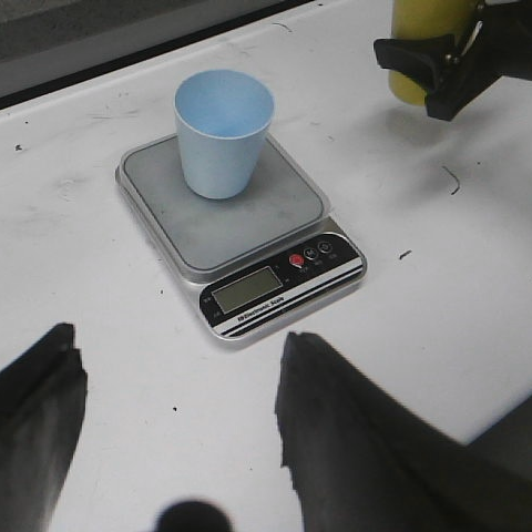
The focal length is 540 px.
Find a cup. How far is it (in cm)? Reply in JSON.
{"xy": [224, 105], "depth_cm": 43.5}
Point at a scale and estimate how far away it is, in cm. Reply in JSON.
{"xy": [261, 257], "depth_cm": 43.8}
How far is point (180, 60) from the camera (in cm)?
62.1
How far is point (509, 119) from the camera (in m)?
0.579
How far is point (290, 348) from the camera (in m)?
0.119
